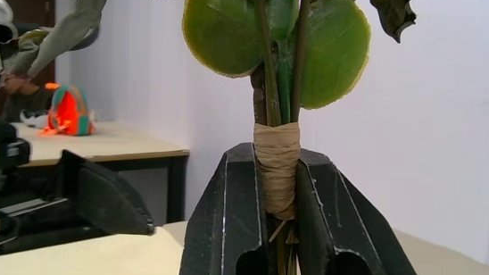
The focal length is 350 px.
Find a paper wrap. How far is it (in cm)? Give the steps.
Pixel: (277, 168)
Edge pixels: (276, 127), (278, 219)
Span in the image = √((278 − 276)² + (219 − 127)²) = 92 px
Real span ≈ 2.2 cm
Depth = focal length × real span ÷ span in the image = 350 × 2.2 ÷ 92 = 8.4 cm
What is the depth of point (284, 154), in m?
0.082
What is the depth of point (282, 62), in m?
0.084
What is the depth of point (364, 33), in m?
0.090
